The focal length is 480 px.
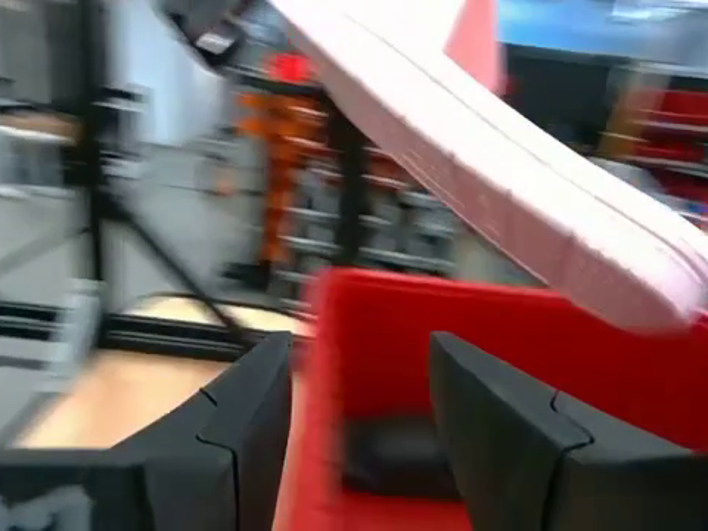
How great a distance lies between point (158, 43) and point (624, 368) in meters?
5.595

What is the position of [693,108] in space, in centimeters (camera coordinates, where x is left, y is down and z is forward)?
(-272.4, -126.6, 406.9)

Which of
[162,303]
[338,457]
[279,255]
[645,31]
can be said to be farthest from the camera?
[645,31]

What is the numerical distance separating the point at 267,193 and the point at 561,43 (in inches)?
139.02

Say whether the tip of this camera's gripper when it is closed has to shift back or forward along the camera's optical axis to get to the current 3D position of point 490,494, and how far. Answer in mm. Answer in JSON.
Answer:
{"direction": "back", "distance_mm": 31}

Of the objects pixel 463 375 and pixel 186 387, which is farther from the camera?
pixel 186 387

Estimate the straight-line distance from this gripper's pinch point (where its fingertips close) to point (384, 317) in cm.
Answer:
39.6

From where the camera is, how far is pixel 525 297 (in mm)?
511

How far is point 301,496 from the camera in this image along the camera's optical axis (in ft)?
0.760

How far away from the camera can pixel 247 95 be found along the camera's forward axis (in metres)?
2.500

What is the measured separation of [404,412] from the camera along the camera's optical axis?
52.9 cm

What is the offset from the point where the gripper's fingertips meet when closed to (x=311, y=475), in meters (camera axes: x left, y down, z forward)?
(0.023, 0.091, 0.137)

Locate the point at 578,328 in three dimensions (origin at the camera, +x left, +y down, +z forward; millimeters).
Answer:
(-236, 67, 525)

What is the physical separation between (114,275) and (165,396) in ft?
0.609

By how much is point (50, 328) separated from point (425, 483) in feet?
1.898

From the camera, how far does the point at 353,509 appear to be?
0.454 m

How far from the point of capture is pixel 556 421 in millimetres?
67

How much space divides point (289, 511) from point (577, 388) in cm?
43.0

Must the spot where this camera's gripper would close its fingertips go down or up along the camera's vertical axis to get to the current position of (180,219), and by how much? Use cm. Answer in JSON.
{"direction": "up", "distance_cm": 40.3}

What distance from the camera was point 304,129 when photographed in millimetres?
2239

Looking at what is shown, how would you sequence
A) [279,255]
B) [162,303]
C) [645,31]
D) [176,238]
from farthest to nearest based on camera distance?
1. [645,31]
2. [176,238]
3. [279,255]
4. [162,303]

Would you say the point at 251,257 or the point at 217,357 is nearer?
the point at 217,357

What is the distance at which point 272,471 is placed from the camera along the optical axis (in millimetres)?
80

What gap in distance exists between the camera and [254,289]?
2.696m

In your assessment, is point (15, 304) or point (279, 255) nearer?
point (15, 304)

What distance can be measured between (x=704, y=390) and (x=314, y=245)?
1854 millimetres

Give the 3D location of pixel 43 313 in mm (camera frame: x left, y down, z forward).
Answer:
(473, 73, 685)
